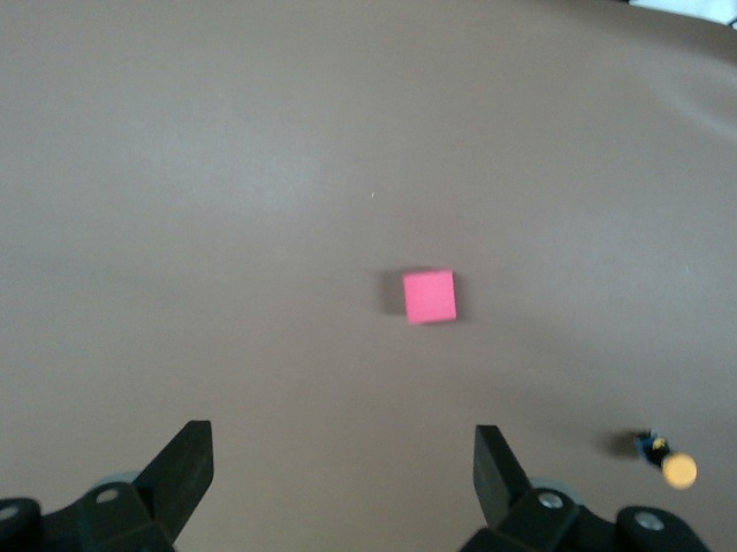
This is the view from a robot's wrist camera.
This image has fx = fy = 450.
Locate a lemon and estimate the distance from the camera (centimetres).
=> Lemon not found
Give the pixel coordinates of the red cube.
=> <431, 296>
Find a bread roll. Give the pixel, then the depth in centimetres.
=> Bread roll not visible
